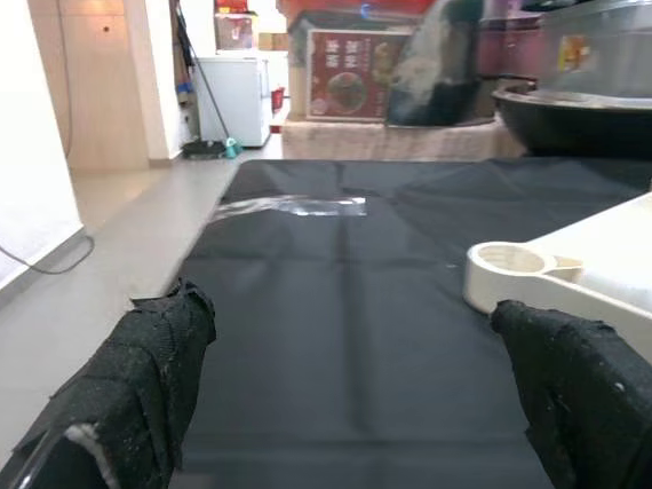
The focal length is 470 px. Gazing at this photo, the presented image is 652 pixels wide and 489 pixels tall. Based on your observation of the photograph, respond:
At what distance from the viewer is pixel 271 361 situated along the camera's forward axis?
256 millimetres

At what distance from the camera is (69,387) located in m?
0.07

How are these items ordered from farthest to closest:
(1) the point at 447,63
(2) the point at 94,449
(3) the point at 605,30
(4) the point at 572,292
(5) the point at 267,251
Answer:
(1) the point at 447,63, (3) the point at 605,30, (5) the point at 267,251, (4) the point at 572,292, (2) the point at 94,449

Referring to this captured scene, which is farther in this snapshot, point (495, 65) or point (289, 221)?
point (495, 65)

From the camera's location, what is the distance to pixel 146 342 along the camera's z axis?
75 mm

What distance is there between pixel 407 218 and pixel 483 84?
0.73 meters

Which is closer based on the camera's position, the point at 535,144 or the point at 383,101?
the point at 535,144

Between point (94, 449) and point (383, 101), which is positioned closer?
point (94, 449)

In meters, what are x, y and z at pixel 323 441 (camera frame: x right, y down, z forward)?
(-0.001, 0.088, 0.204)

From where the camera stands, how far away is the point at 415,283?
33.9cm

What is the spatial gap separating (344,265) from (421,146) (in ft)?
2.31

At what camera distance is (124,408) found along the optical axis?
63 mm

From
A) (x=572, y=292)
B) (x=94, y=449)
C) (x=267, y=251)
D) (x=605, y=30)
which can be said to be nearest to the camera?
(x=94, y=449)

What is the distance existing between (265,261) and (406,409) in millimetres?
184

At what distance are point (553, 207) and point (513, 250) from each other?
212 millimetres

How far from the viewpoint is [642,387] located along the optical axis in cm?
6.3

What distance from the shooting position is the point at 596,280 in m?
0.29

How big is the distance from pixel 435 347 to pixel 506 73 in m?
0.95

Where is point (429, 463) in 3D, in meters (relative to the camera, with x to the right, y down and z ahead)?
(0.044, 0.093, 0.193)

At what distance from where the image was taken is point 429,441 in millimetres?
204

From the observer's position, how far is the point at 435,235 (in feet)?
1.40

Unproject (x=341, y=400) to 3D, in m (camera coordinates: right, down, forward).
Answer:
(0.008, 0.078, 0.229)

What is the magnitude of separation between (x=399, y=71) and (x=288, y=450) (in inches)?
37.15
